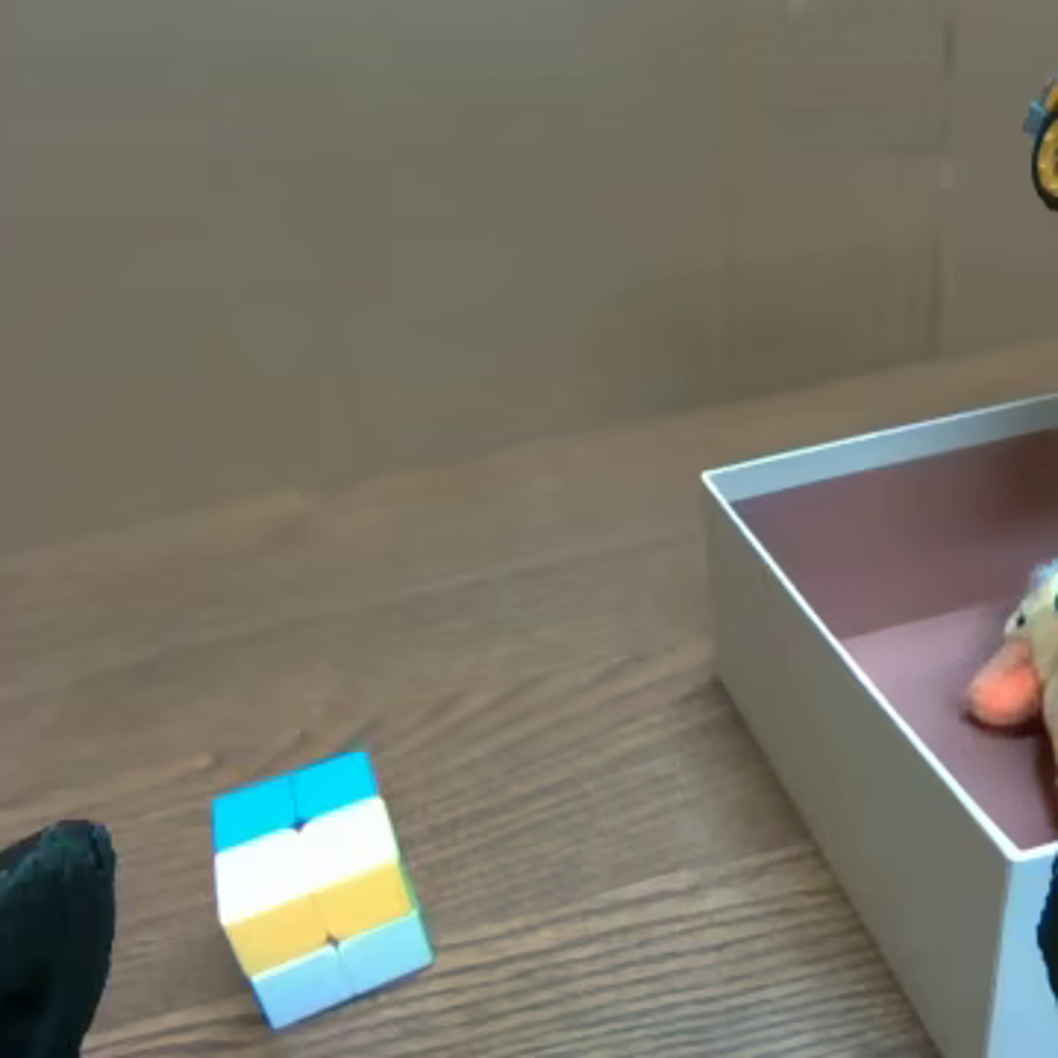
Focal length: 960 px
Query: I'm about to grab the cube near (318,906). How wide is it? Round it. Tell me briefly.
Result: The cube near (318,906) is approximately 2 inches in width.
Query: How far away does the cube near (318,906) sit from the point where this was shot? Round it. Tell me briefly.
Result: The camera is separated from the cube near (318,906) by 10 inches.
